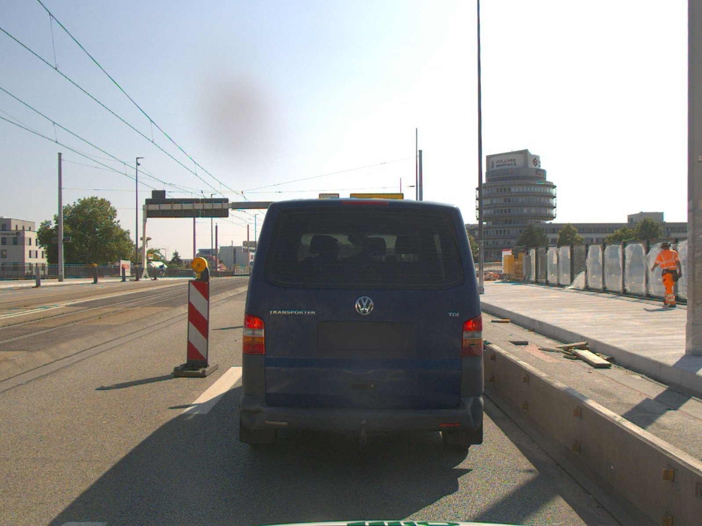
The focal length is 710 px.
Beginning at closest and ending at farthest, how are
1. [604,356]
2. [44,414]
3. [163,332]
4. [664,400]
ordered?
[44,414] → [664,400] → [604,356] → [163,332]

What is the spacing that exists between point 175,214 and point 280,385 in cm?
7616

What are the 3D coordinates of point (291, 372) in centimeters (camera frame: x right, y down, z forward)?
(-41, 73, 496)

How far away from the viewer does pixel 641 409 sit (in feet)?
24.6

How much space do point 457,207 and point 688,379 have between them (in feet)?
18.8

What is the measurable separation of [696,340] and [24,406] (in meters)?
8.92

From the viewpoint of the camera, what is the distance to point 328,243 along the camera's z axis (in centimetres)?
507

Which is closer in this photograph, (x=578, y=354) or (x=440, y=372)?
(x=440, y=372)

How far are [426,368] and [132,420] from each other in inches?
126

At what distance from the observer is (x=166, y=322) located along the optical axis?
16.5 metres

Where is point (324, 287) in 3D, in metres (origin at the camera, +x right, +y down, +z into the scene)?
(-0.19, 0.16, 4.99)

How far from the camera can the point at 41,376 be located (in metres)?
9.06

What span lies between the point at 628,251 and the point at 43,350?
20100 millimetres

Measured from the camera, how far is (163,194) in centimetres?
7857

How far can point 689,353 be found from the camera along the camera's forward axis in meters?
10.5

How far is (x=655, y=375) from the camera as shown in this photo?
10.1m

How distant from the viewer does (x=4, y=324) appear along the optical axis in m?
14.3

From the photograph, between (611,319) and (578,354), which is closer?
(578,354)

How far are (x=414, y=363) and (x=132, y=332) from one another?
34.1 feet

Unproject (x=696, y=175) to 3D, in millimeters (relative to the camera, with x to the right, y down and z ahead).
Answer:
(5089, -1231, 10332)

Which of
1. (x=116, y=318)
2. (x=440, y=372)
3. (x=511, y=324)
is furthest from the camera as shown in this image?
(x=511, y=324)

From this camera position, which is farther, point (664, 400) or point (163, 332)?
point (163, 332)

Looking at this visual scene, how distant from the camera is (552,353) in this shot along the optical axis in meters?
12.6
